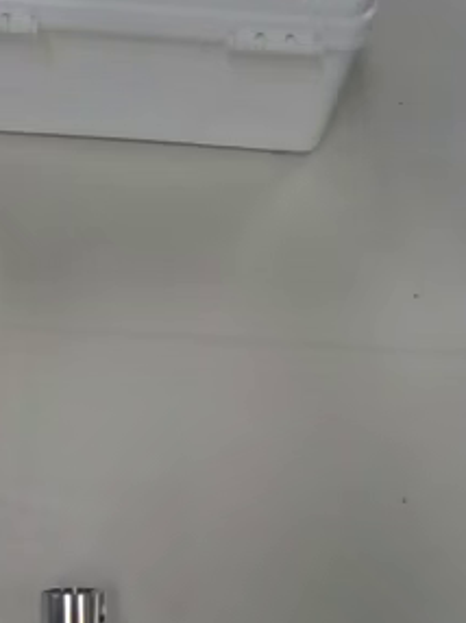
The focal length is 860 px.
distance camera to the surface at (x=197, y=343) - 0.46 m
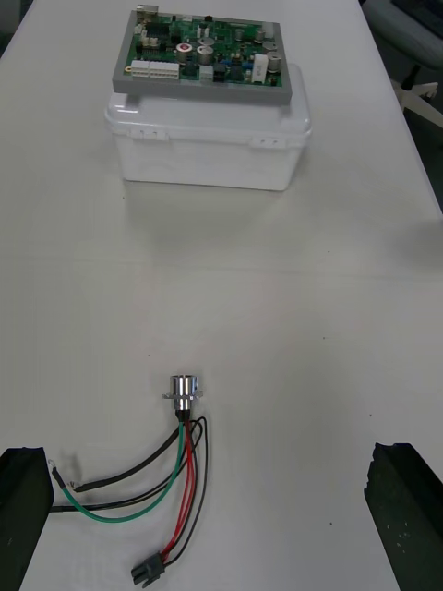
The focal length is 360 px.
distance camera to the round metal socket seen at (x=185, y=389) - 0.36 m
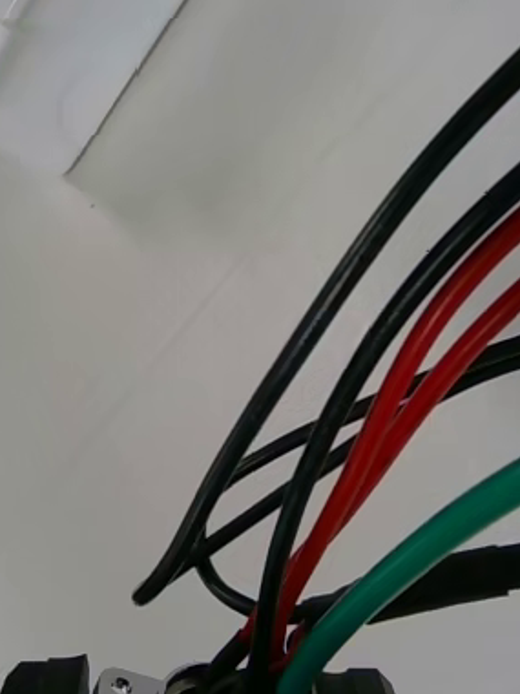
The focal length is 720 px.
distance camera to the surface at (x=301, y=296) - 0.32 m
